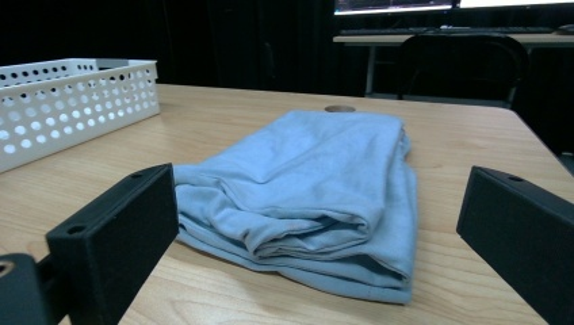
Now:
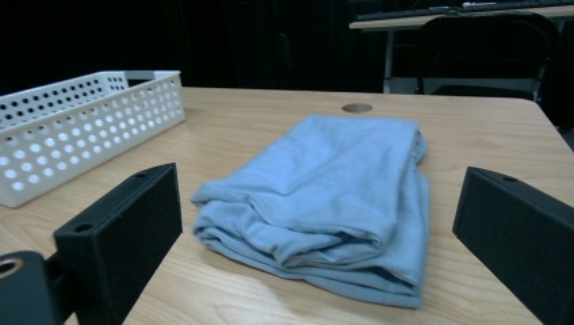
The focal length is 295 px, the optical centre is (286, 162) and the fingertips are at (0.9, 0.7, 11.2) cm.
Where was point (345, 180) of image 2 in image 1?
[328, 167]
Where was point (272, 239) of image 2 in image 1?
[244, 224]
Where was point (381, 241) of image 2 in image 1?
[368, 225]
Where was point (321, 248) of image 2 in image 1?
[299, 234]
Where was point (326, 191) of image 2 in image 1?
[307, 178]
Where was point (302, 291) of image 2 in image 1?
[276, 286]
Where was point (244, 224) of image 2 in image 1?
[213, 209]
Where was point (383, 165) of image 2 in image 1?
[369, 152]
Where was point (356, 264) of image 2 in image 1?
[339, 252]
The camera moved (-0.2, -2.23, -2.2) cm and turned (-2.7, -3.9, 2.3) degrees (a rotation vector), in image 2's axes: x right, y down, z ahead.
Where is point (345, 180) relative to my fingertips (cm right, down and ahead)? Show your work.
In image 1: (328, 167)
Lens distortion: small
Without the rotation = (328, 167) rotated by (2.7, 3.9, -2.3) degrees = (349, 151)
Parallax in y = 151 - 180 = -29 px
Pixels from centre = 151 - 162 = -11 px
Depth = (focal length * move down - pixels from centre * move ahead) / parallax = (295 * (-2.23) - (-11) * (-2.2)) / (-29) = (-657.85 - 24.2) / (-29) = -682.05 / (-29) = 23.5 cm
Right of the camera = (x - centre x) * depth / focal length = (345 - 286) * 23.5 / 295 = 4.7 cm
Down from the camera = (y - centre y) * depth / focal length = (180 - 162) * 23.5 / 295 = 1.4 cm
Offset = (right, down, depth) - fingertips = (4.7, 1.4, 23.5) - (0.9, 0.7, 11.2) = (3.8, 0.7, 12.3) cm
Is that point where the fingertips would close? no
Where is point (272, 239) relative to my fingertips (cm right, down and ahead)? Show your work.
In image 1: (244, 224)
Lens distortion: small
Without the rotation = (244, 224) rotated by (2.7, 3.9, -2.3) degrees = (267, 210)
Parallax in y = 210 - 239 = -29 px
Pixels from centre = 210 - 162 = 48 px
Depth = (focal length * move down - pixels from centre * move ahead) / parallax = (295 * (-2.23) - 48 * (-2.2)) / (-29) = (-657.85 - (-105.6)) / (-29) = -552.25 / (-29) = 19.0 cm
Right of the camera = (x - centre x) * depth / focal length = (272 - 286) * 19.0 / 295 = -0.9 cm
Down from the camera = (y - centre y) * depth / focal length = (239 - 162) * 19.0 / 295 = 5.0 cm
Offset = (right, down, depth) - fingertips = (-0.9, 5.0, 19.0) - (0.9, 0.7, 11.2) = (-1.8, 4.3, 7.8) cm
Is that point where the fingertips would close? no
